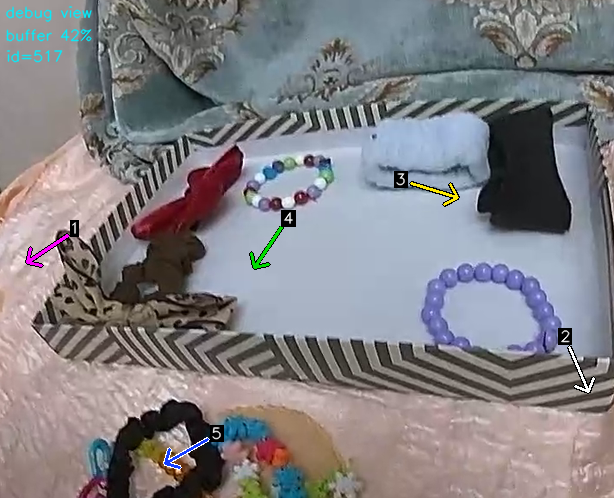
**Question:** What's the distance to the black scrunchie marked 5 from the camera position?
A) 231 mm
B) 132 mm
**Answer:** A

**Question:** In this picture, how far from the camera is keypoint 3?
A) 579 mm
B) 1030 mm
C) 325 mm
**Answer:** C

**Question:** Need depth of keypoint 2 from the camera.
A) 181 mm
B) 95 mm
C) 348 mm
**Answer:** A

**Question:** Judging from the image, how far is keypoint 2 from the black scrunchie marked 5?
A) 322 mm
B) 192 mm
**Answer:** B

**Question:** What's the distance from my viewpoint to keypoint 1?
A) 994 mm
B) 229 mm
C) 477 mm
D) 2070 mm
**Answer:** C

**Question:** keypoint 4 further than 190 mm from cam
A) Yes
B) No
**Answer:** A

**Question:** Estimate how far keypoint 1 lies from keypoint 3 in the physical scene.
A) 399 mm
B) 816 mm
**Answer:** A

